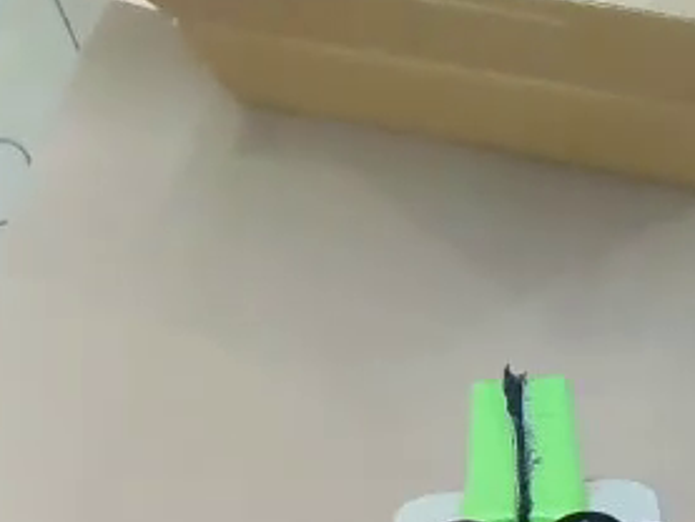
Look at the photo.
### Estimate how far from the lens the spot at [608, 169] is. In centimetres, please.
55.5 cm.

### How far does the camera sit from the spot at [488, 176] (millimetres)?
580 mm.

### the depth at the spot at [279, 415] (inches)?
22.4 in.

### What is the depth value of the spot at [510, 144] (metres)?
0.568 m.

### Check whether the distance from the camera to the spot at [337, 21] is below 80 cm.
Yes.

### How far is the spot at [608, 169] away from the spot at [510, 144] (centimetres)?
6.5 cm.

